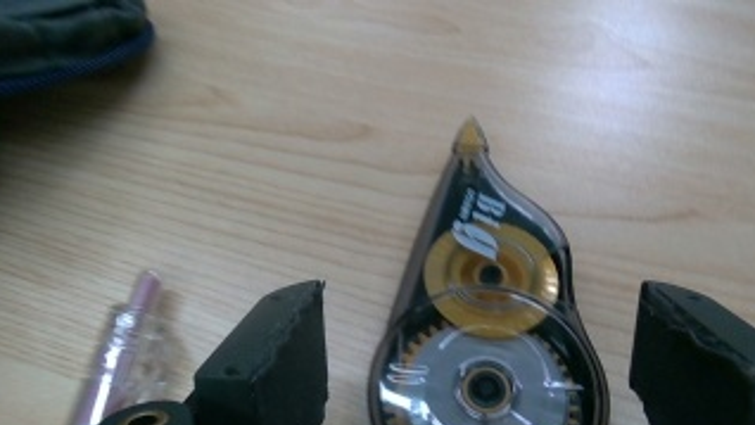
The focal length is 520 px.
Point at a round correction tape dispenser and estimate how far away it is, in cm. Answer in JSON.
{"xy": [490, 404], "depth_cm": 9.0}
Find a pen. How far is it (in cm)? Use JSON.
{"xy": [127, 369], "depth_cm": 11.2}
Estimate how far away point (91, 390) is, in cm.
10.6
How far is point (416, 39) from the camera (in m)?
0.181
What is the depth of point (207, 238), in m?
0.137
